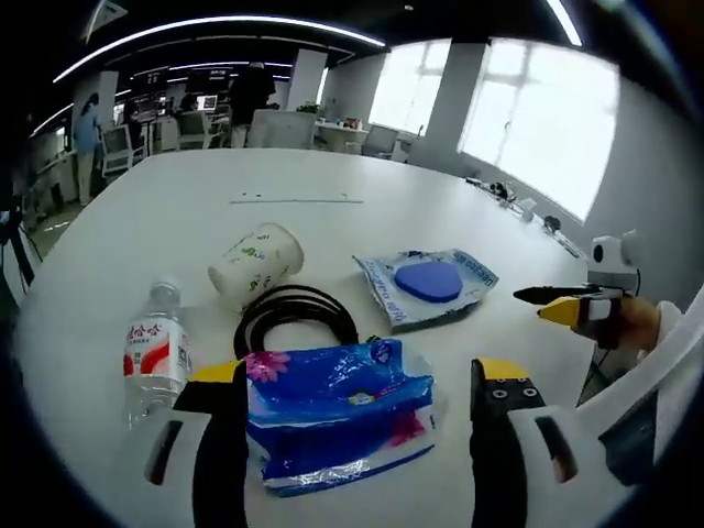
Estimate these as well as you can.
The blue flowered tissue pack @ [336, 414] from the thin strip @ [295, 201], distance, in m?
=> 0.404 metres
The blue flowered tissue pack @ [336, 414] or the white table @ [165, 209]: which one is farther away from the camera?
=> the white table
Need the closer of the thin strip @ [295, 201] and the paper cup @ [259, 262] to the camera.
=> the paper cup
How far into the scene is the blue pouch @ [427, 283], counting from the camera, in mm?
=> 294 millimetres
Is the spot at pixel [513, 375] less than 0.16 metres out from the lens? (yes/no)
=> yes
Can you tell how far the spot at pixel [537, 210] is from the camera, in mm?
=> 1720 millimetres
